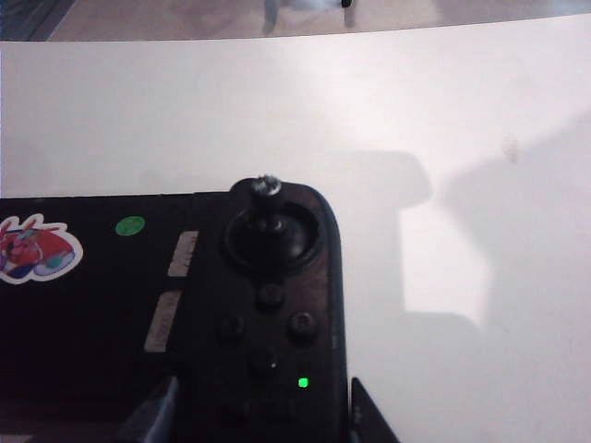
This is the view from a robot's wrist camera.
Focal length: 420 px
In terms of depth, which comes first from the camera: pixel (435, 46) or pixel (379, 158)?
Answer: pixel (379, 158)
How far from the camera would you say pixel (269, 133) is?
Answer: ~0.222 m
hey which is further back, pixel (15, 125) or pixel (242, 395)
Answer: pixel (15, 125)
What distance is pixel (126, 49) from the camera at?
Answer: ~0.275 m
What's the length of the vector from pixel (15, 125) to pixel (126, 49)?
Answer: ~0.085 m
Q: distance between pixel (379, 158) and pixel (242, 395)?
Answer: ~0.141 m
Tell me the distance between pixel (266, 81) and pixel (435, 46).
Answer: ~0.108 m
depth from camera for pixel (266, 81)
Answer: ~0.249 m
